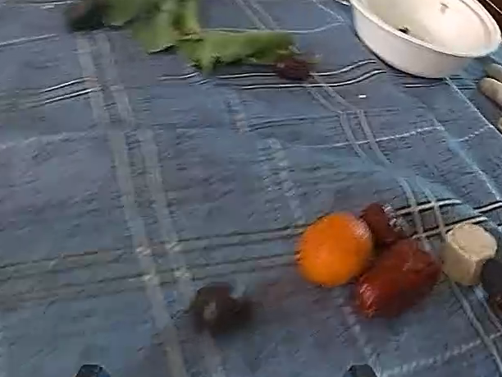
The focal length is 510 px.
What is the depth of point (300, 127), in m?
0.310
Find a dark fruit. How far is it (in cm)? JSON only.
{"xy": [217, 311], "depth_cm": 19.9}
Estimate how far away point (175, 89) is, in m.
0.312
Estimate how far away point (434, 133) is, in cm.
32.7
